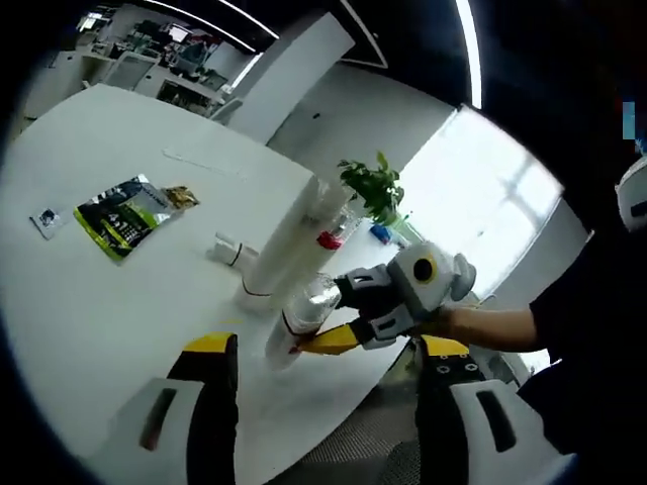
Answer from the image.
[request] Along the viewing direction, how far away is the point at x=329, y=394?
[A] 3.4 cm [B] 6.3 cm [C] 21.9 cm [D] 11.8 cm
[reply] C
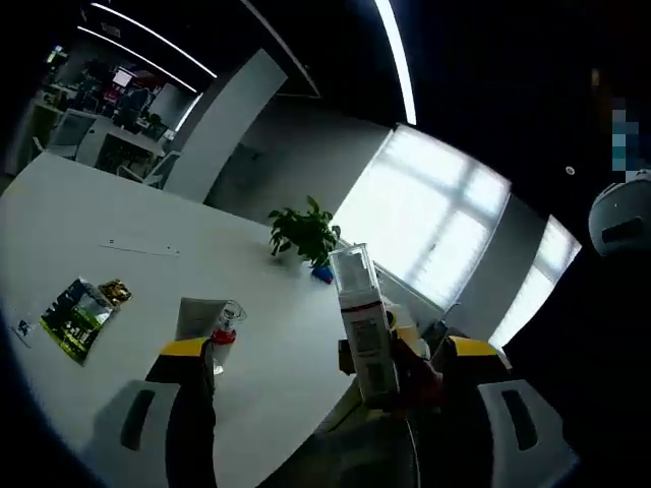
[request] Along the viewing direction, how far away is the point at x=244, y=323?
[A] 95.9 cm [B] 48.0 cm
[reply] B
